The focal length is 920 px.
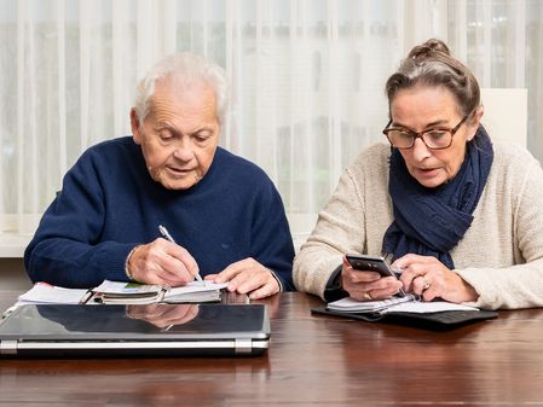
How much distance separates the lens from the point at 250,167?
236cm

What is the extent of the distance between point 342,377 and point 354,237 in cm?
92

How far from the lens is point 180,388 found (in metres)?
1.22

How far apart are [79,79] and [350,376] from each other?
228 cm

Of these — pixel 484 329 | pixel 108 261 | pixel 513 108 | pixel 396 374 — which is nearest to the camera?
pixel 396 374

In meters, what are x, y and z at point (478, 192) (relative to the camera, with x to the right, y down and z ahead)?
(0.46, -0.02, 2.06)

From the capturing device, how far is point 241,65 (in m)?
3.28

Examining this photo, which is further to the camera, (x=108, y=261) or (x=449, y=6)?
(x=449, y=6)

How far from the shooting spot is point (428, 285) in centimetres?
173

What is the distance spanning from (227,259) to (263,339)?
89 centimetres

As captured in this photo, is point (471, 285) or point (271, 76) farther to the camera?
point (271, 76)

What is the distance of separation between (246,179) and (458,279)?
0.73 meters

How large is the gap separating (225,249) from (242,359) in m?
0.90

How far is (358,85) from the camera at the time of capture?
3.29 m

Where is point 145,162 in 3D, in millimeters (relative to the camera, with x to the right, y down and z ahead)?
(-309, -101, 2274)

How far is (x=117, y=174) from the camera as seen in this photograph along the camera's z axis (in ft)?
7.47

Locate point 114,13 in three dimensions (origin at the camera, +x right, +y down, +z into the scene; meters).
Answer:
(-0.55, -0.66, 3.24)

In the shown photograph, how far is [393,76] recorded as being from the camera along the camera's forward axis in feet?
6.68

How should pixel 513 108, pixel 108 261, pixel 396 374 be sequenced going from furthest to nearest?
pixel 513 108 → pixel 108 261 → pixel 396 374

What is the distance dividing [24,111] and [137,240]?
48.9 inches

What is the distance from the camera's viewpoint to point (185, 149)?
2.13 m

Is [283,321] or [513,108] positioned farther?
[513,108]

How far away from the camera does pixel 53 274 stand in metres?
2.07
